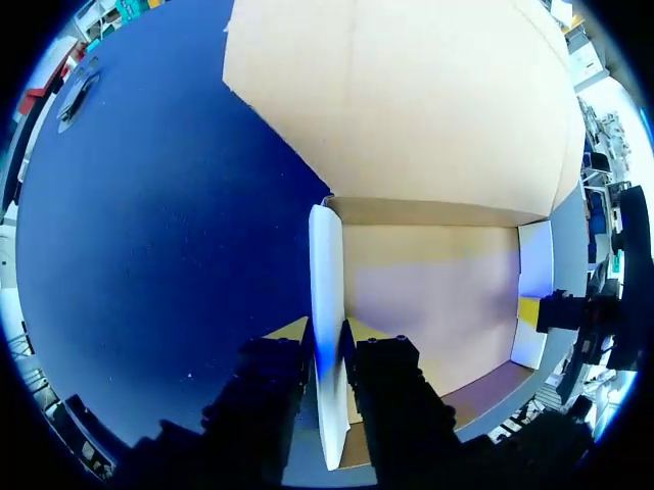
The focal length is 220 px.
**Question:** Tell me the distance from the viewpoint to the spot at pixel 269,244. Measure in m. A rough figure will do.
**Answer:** 0.11

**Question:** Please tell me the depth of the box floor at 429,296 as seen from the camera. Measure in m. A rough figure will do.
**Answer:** 0.12

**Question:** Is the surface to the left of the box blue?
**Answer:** Yes, it is blue.

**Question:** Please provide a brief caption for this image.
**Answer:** Gripper at the side of an open cardboard box

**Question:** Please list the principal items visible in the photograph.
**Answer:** Open cardboard box, blue surface, black grippers with yellow tips

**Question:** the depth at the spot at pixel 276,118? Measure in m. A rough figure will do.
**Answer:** 0.11

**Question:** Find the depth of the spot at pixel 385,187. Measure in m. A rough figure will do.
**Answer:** 0.11

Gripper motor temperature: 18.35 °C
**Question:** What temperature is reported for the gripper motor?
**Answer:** The reported gripper motor temperature is 18.35 °C.

